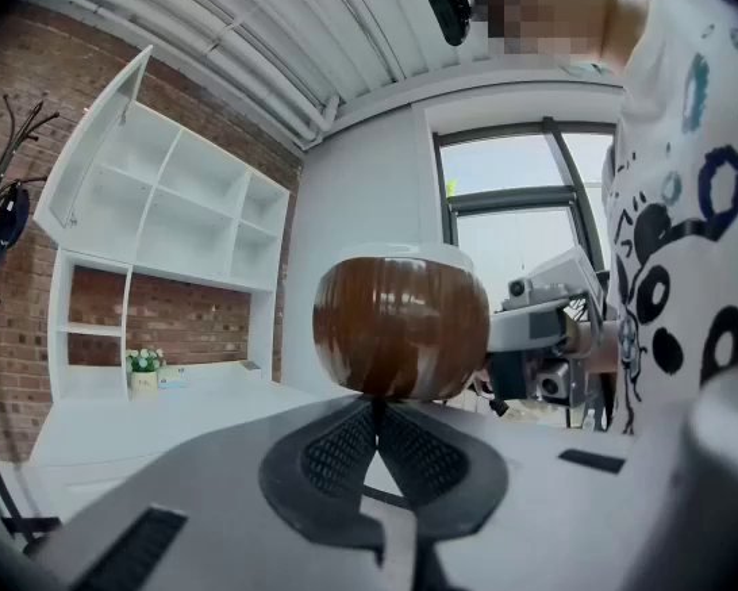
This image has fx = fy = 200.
[request] If I'm looking through this camera, how far away is pixel (307, 171)?
[reply] 165 cm
[request] If I'm looking through this camera, how far away is pixel (295, 176)?
[reply] 162 cm
[request] If I'm looking through this camera, how far away is pixel (246, 322)?
[reply] 124 cm
[request] If I'm looking through this camera, how far away is pixel (489, 367)?
[reply] 16 cm
[request] If I'm looking through this camera, how far away is pixel (466, 156)?
[reply] 128 cm
